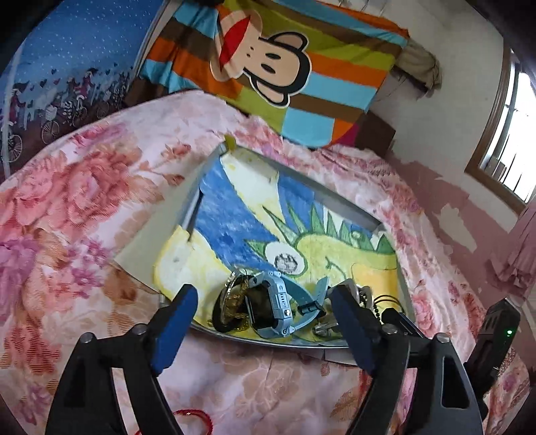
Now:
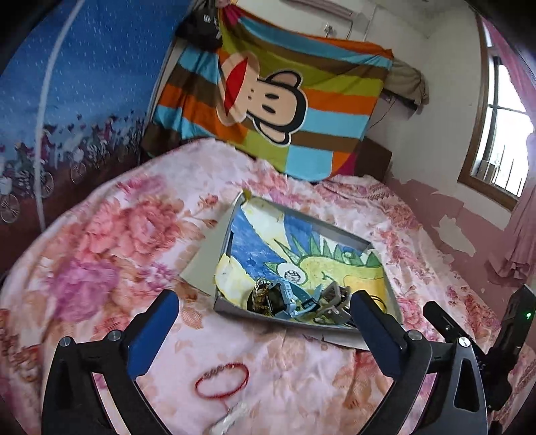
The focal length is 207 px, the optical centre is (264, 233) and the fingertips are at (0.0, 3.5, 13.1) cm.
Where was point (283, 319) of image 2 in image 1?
[270, 339]
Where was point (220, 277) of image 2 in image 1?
[170, 267]
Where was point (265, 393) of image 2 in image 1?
out of view
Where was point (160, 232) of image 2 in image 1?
[103, 192]
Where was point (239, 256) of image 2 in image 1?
[207, 230]
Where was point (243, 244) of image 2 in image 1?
[217, 211]
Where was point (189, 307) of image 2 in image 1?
[121, 313]
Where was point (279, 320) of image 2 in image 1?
[262, 342]
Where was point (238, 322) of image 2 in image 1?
[197, 338]
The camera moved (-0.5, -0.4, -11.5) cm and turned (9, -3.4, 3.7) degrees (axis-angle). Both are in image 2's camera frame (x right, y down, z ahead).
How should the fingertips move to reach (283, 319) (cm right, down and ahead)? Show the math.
Match in image 1: (270, 339)
Lens distortion: small
Corrected for the turn = (270, 339) rotated by (-9, 3.4, -3.7) degrees = (292, 384)
Disparity in y = 384 - 319 = 65 px
Pixels from centre = 384 - 233 = 151 px
Depth = (focal length * move down - pixels from centre * move ahead) / disparity = (207 * (-0.4) - 151 * (-11.5)) / 65 = (-82.8 - (-1736.5)) / 65 = 1653.7 / 65 = 25.4 cm
Right of the camera: about 2.5 cm
Down from the camera: about 11.3 cm
Offset = (right, down, depth) - fingertips = (2.5, 11.3, 25.4) - (0.0, 3.5, 13.1) = (2.5, 7.8, 12.3) cm
Would the fingertips close on that exact spot? no
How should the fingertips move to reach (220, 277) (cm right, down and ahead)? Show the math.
Match in image 1: (170, 267)
Lens distortion: too large to triangulate
Depth: about 24.6 cm
Right of the camera: about -5.4 cm
Down from the camera: about 5.5 cm
Offset = (right, down, depth) - fingertips = (-5.4, 5.5, 24.6) - (0.0, 3.5, 13.1) = (-5.4, 2.0, 11.5) cm
Would the fingertips close on that exact spot? no
